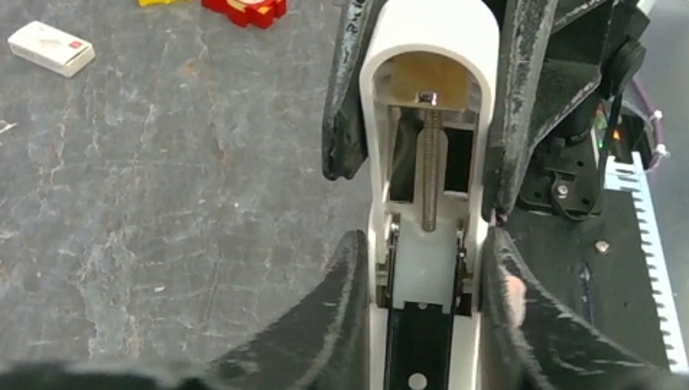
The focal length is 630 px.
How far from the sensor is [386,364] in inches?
5.04

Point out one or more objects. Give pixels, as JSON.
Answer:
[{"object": "white stapler", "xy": [428, 65]}]

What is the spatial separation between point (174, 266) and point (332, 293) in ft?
1.145

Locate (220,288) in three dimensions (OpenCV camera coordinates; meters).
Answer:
(-0.079, 0.060, 0.427)

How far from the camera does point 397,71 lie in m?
0.109

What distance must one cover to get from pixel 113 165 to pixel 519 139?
1.403ft

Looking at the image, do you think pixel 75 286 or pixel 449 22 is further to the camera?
pixel 75 286

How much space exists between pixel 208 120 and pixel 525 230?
0.265 meters

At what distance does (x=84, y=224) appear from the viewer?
0.451 meters

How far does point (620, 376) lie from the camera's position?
0.210 ft

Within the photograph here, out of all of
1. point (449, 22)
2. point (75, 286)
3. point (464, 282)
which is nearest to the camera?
point (449, 22)

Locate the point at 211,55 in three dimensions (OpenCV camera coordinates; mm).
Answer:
(-114, -123, 564)

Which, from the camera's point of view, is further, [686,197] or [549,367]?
[686,197]

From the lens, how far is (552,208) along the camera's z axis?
0.473 meters

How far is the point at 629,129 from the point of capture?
543 mm

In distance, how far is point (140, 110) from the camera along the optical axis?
20.45 inches

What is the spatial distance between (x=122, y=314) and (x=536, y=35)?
0.365 m

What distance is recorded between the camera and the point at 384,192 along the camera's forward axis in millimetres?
123
